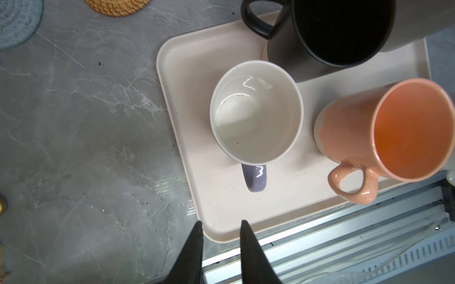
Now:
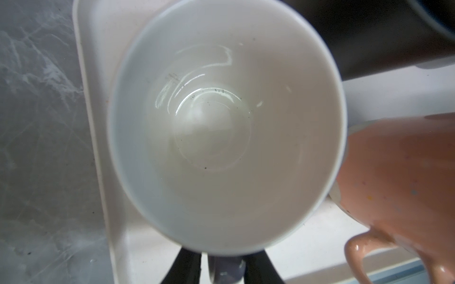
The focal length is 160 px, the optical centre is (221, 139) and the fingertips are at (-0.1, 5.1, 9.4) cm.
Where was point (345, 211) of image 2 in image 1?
[328, 157]
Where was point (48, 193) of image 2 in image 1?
[152, 169]
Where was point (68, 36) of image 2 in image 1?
[151, 79]
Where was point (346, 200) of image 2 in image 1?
[327, 150]
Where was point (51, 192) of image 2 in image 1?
[153, 168]
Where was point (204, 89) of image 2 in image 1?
[231, 96]
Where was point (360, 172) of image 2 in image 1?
[330, 130]
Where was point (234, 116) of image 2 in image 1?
[250, 110]
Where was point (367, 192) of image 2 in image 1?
[334, 141]
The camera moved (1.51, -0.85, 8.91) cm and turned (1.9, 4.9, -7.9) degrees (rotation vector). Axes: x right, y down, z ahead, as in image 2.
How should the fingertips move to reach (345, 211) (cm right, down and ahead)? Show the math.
Match in image 1: (328, 157)
Lens distortion: small
With the camera's turn undone = (328, 157) rotated by (-1.9, -4.9, 7.9) degrees = (306, 174)
Parallax in x = 306 - 345 = -39 px
Pixels from centre = 306 - 221 = 85 px
Depth = (focal length · move right - pixels from centre · move ahead) / parallax = (160 · 1.51 - 85 · 8.91) / (-39) = (241.6 - 757.35) / (-39) = -515.75 / (-39) = 13.2 cm
Right of the camera ≈ 10.2 cm
Down from the camera ≈ 5.6 cm
From the fingertips = (right, down, depth) - fingertips = (10.2, 5.6, 13.2) - (-0.1, 5.1, 9.4) = (10.3, 0.5, 3.8) cm
Between the fingers? no
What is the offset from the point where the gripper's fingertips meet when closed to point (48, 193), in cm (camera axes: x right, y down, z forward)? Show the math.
Match in image 1: (152, 169)
Lens distortion: small
With the camera's turn undone = (152, 169) rotated by (-1.9, -4.9, 7.9) degrees = (131, 165)
Parallax in x = 131 - 48 = 83 px
Pixels from centre = 131 - 221 = -90 px
Depth = (focal length · move right - pixels from centre · move ahead) / parallax = (160 · 1.51 - (-90) · 8.91) / 83 = (241.6 - (-801.9)) / 83 = 1043.5 / 83 = 12.6 cm
Right of the camera ≈ -13.7 cm
Down from the camera ≈ 4.0 cm
From the fingertips = (right, down, depth) - fingertips = (-13.7, 4.0, 12.6) - (-0.1, 5.1, 9.4) = (-13.6, -1.1, 3.2) cm
Between the fingers? no
